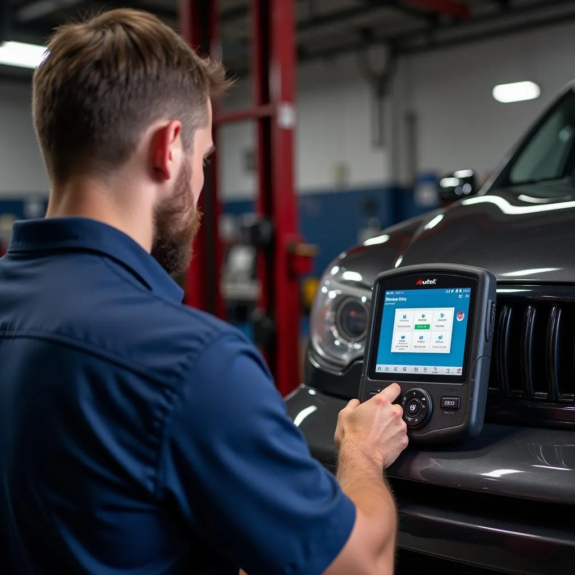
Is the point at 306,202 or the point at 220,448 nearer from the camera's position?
the point at 220,448

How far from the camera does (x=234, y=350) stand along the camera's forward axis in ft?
2.81

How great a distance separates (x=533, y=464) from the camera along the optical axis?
1229mm

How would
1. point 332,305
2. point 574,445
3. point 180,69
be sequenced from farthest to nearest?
point 332,305 > point 574,445 > point 180,69

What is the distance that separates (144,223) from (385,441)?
0.60 metres

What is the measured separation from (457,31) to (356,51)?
1.82m

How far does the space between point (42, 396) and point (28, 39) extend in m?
9.01

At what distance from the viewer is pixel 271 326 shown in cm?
412

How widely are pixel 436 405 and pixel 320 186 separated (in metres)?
11.5

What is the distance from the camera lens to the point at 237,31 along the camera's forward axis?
11.4m

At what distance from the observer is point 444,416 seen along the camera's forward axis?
1312 mm

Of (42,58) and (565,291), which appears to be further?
(565,291)

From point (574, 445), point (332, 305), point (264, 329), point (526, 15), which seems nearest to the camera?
point (574, 445)

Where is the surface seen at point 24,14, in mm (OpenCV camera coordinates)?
(-3883, -4032, 10141)

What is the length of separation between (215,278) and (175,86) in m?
3.57

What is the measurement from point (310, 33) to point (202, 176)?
438 inches

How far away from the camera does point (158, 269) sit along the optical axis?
999mm

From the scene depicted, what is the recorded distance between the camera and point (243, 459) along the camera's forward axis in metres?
0.84

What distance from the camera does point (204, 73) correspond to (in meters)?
1.10

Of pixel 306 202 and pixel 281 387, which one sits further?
pixel 306 202

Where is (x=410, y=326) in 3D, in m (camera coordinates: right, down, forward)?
(0.26, 0.08, 1.45)

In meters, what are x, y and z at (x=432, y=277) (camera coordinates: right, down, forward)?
(0.30, -0.02, 1.44)

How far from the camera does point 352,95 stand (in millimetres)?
12039
